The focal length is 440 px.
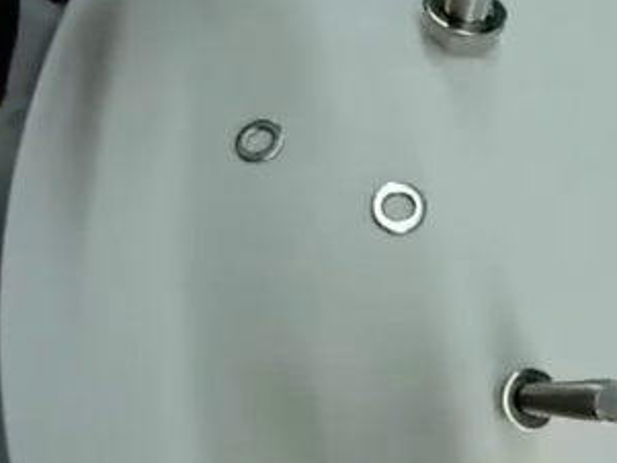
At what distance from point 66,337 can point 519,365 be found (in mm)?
173

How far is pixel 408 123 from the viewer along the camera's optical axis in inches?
6.43

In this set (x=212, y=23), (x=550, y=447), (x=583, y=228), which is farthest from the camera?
(x=212, y=23)

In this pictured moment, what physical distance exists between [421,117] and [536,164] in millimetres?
48

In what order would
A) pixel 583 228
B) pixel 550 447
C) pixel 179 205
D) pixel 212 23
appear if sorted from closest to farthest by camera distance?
pixel 550 447, pixel 583 228, pixel 179 205, pixel 212 23

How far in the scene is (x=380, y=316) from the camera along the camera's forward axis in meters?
0.139

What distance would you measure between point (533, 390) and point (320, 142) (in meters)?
0.116

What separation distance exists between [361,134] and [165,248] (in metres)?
0.087

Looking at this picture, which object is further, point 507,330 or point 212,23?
point 212,23

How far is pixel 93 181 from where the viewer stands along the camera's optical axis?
181 millimetres

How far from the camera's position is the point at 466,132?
0.158 meters

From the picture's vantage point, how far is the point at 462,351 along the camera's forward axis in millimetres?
130

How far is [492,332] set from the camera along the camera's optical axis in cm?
13.1

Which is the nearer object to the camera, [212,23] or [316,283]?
[316,283]

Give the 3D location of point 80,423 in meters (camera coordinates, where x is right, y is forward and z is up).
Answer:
(-0.093, 0.144, -0.070)

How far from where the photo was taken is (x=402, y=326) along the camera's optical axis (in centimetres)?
13.7

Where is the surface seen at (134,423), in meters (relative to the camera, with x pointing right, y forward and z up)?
(-0.066, 0.140, -0.067)

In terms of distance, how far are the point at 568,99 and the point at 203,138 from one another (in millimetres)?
155

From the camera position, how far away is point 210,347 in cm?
14.5

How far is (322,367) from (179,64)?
156mm

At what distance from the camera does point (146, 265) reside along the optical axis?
16.0 cm

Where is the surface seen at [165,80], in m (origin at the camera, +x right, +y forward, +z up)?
(-0.070, 0.194, 0.074)

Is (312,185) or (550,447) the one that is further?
(312,185)
